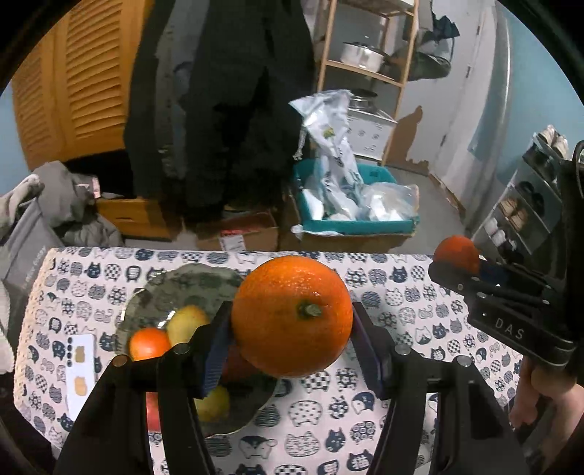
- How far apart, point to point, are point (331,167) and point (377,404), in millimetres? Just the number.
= 515
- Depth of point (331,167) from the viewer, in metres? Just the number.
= 0.533
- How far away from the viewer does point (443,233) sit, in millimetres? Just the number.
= 1188
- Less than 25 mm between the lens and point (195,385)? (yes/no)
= No
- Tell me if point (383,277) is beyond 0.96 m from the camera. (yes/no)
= No
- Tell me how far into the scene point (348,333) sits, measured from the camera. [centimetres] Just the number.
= 9.8
